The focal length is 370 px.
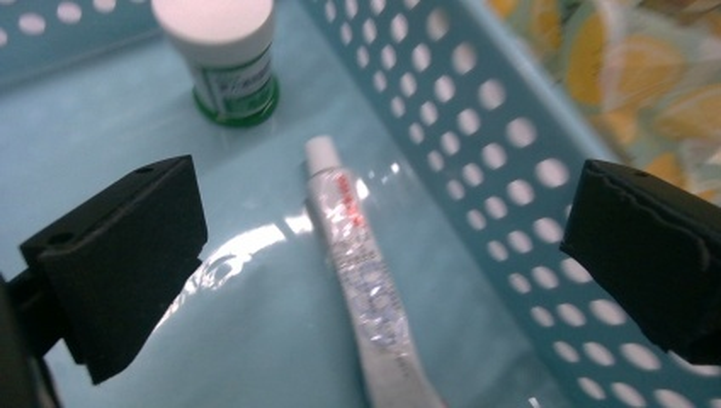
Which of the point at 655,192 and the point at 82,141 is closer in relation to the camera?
the point at 655,192

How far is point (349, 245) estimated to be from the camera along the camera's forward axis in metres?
0.141

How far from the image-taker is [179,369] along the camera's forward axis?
139 mm

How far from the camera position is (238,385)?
0.458ft

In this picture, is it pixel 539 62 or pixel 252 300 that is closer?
pixel 252 300

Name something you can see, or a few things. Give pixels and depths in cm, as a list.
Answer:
- slim tube [357, 272]: 13.9 cm

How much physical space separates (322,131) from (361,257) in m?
0.069

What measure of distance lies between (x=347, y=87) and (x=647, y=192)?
5.71 inches

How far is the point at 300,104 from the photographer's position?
0.593 feet

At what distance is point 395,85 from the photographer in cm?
15.7

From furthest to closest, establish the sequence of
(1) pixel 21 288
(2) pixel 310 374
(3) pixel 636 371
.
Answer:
(2) pixel 310 374, (3) pixel 636 371, (1) pixel 21 288

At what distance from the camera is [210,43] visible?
0.122 m

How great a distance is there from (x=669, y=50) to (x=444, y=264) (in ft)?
0.424

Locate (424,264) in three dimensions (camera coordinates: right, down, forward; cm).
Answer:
(2.8, 2.7, 16.3)

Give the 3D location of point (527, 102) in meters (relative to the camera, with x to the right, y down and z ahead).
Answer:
(0.047, -0.029, 0.104)

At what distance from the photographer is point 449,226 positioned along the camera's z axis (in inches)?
6.67

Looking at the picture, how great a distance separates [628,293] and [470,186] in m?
0.077

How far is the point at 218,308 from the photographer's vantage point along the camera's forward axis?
147 millimetres
